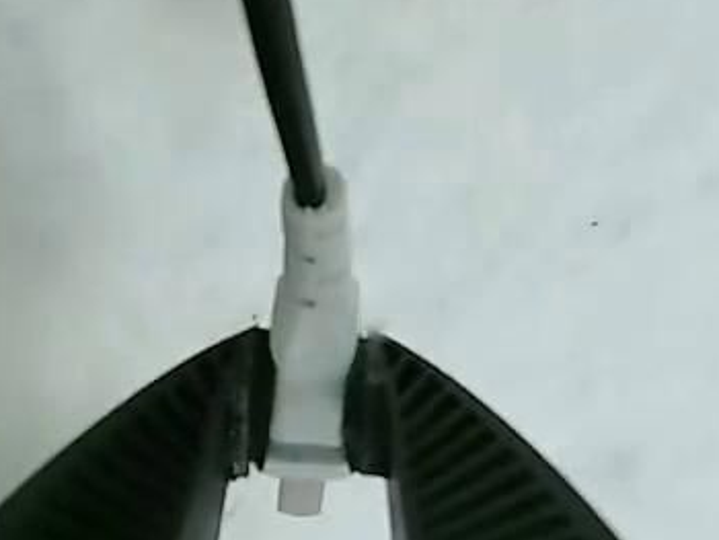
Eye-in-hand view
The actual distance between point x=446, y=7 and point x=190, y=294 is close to 0.080 metres.
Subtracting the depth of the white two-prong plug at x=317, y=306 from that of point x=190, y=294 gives 0.075 metres.
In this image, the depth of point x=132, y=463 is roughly 0.103 metres.
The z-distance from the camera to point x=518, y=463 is 0.105 metres.
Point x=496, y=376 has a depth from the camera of 0.205 metres.
